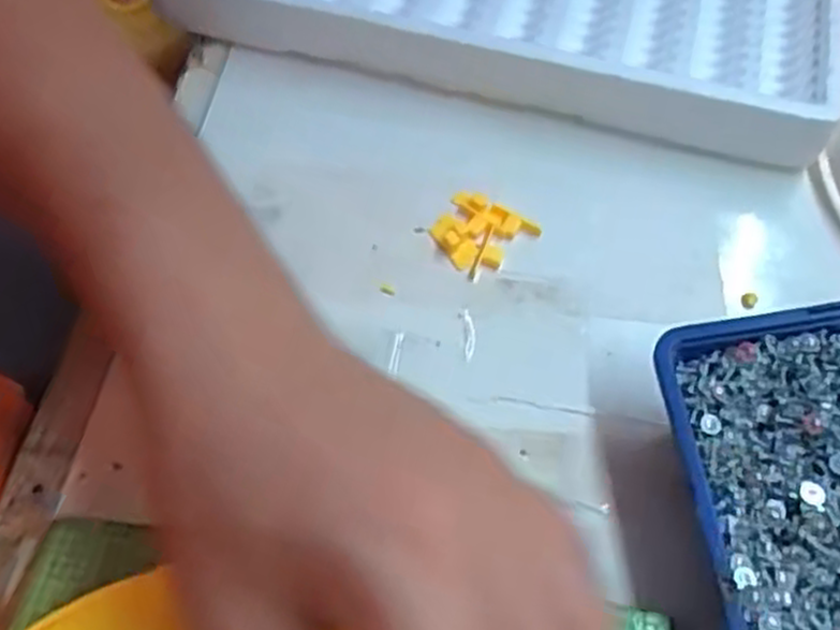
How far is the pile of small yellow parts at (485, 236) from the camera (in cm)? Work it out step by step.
Opposite edges: (453, 268), (518, 213)
True size ≈ 3.8 cm
Size in pixels = √((518 − 453)² + (268 − 213)²) = 85 px
Focal length ≈ 820 px
Depth = focal length × true size ÷ size in pixels = 820 × 3.8 ÷ 85 = 36.7 cm
